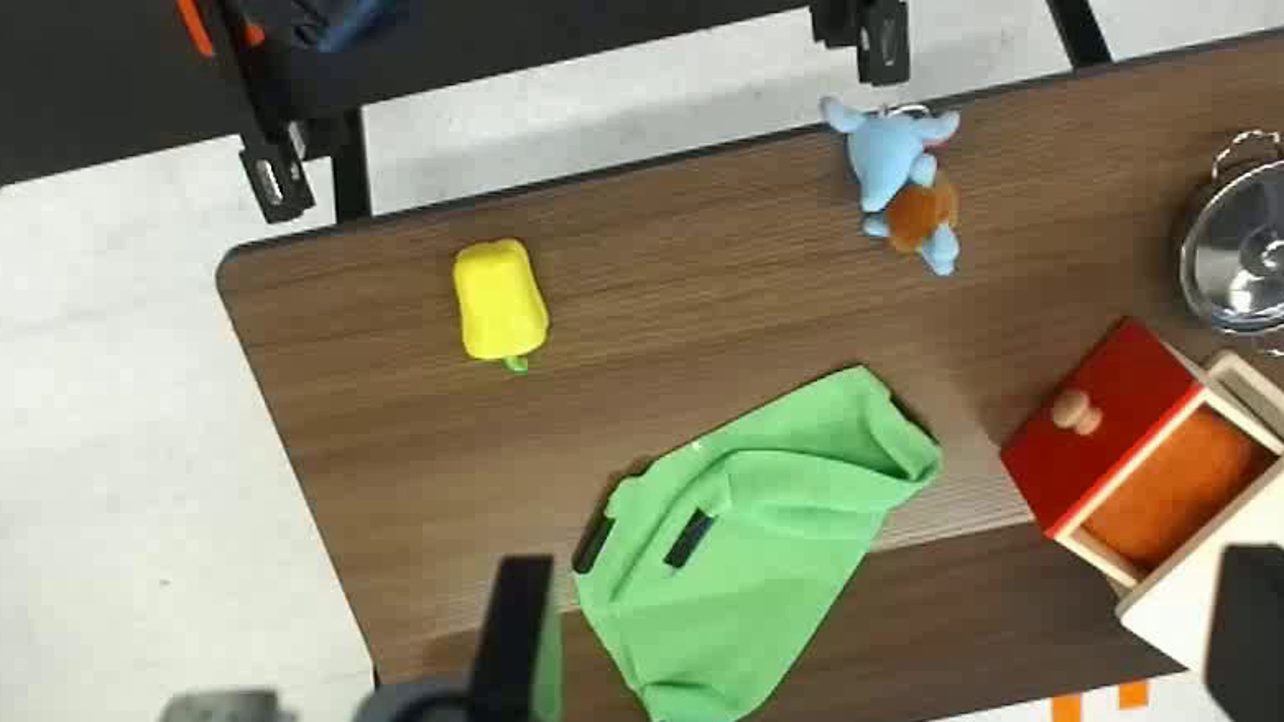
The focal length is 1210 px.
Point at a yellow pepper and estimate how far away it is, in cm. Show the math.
Location: (500, 301)
Edges: (491, 240), (511, 370)
Size in pixels = √((511 - 491)² + (370 - 240)²) = 132 px
Actual size ≈ 7.0 cm
Distance = focal length · actual size / size in pixels = 1210 · 7.0 / 132 = 64.2 cm
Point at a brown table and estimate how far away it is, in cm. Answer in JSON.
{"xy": [688, 265], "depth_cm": 67.4}
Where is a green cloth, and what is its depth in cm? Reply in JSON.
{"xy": [752, 543], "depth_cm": 77.7}
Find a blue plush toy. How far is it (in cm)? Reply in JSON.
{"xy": [890, 165], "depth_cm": 61.3}
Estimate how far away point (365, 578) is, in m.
0.773
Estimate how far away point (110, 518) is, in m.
1.591
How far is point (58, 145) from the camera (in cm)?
60.7
